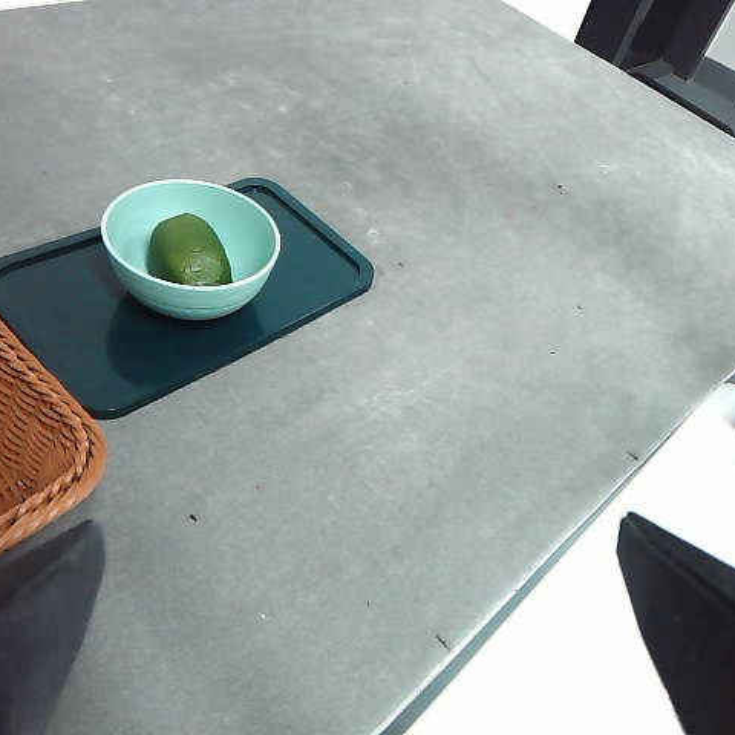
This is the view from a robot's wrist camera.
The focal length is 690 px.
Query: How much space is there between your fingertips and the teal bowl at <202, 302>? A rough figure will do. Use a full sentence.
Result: Distance from the claw tips to the teal bowl at <202, 302> is estimated at 0.38 m.
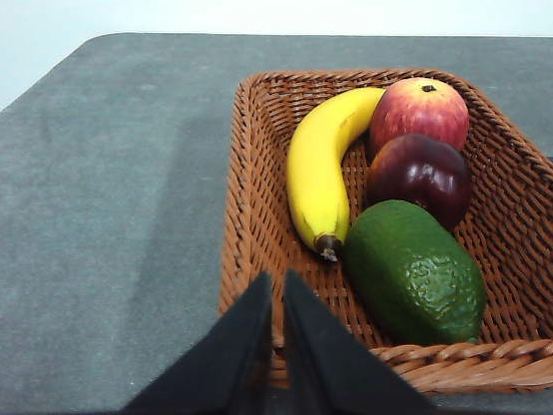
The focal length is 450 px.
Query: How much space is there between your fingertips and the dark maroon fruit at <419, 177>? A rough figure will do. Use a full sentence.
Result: Distance from the claw tips to the dark maroon fruit at <419, 177> is estimated at 0.18 m.
